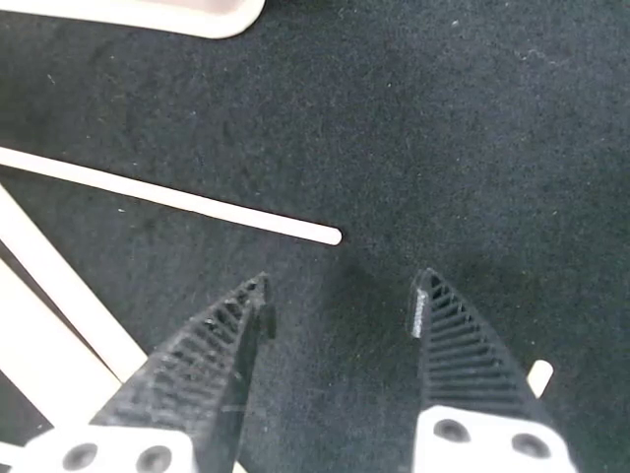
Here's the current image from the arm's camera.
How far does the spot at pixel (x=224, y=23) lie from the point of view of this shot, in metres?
about 0.163 m
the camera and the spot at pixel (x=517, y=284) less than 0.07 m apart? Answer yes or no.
no
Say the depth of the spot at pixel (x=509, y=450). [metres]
about 0.072 m
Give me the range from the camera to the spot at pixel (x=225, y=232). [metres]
about 0.158 m
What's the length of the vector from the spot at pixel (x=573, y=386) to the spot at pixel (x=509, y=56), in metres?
about 0.117 m
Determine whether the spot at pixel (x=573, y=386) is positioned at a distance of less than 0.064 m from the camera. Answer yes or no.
no
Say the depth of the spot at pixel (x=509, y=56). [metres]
about 0.163 m
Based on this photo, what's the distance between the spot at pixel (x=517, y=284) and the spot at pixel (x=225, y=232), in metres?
about 0.103 m
